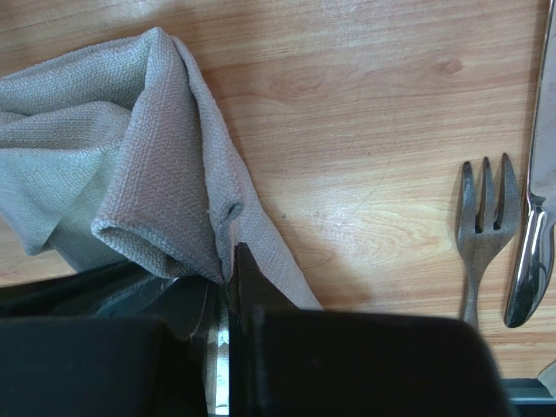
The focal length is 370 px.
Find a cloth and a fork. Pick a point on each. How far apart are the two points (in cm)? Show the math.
Cloth: at (87, 141), depth ≈ 13.3 cm
Fork: at (489, 225), depth ≈ 16.1 cm
Difference in the image plane ≈ 16.7 cm
Depth difference = 16.1 − 13.3 = 2.8 cm
Straight-line distance = √(difference in the image plane² + depth difference²) = √(16.7² + 2.8²) = 16.9 cm
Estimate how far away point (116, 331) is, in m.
0.03
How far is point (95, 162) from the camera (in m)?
0.14
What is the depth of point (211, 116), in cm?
11.7
